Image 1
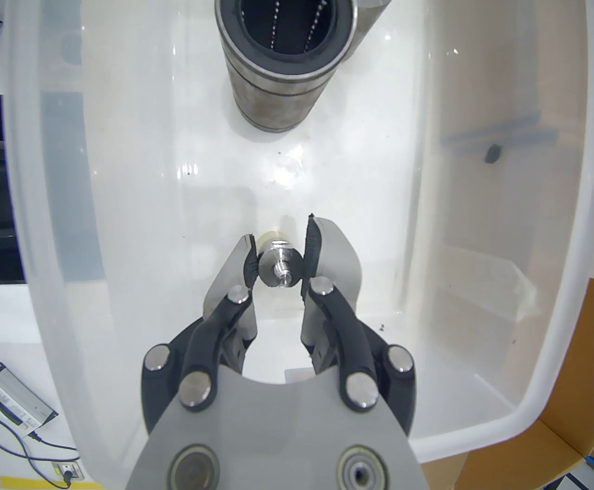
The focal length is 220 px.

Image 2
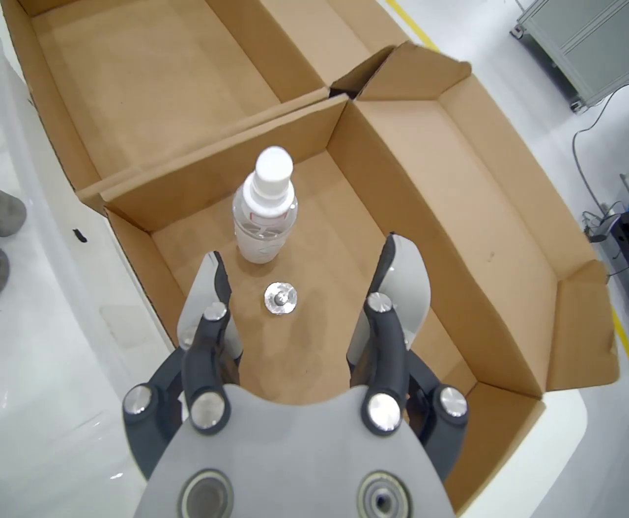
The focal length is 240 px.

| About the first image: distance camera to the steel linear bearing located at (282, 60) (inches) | 3 |
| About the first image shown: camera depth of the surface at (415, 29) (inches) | 6 |
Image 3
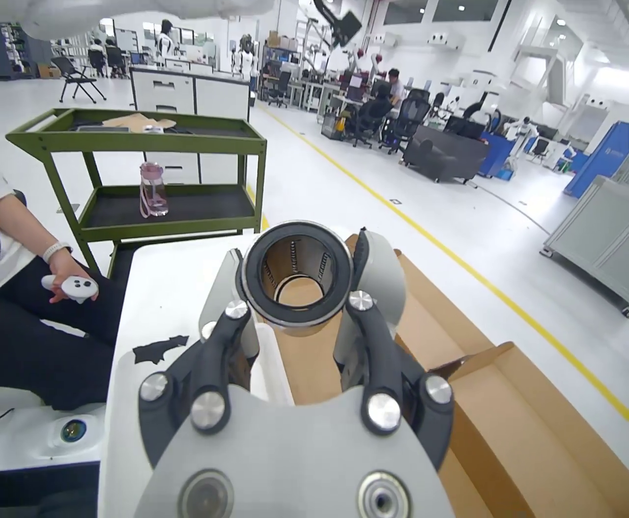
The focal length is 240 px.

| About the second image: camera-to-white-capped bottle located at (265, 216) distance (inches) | 5 |
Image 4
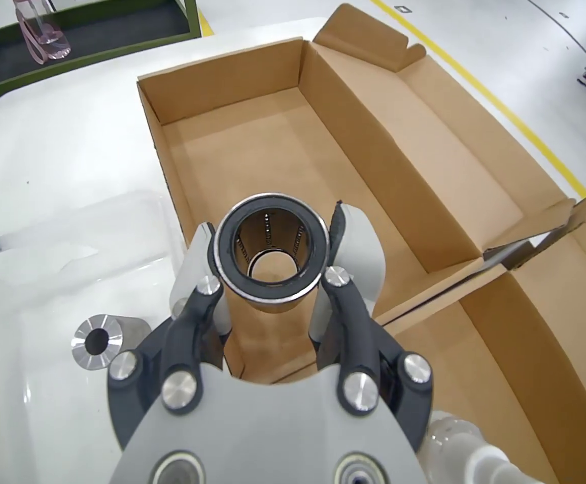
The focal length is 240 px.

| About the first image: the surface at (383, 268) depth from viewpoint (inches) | 7 |
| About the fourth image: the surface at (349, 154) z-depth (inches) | 11 |
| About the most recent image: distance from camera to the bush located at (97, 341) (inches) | 7 |
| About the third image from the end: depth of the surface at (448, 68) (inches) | 10 |
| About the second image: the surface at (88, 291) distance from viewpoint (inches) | 8 |
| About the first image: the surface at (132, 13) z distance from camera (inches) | 5 |
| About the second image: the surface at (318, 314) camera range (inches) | 9 |
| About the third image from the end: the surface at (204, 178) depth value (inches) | 7 |
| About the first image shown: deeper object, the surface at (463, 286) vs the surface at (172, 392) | surface at (463, 286) |
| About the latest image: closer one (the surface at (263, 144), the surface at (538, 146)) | surface at (263, 144) |
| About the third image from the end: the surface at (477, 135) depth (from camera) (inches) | 12 |
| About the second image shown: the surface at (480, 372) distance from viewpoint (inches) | 9 |
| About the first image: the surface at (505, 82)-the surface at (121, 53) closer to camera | surface at (505, 82) |
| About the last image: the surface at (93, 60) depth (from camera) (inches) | 21 |
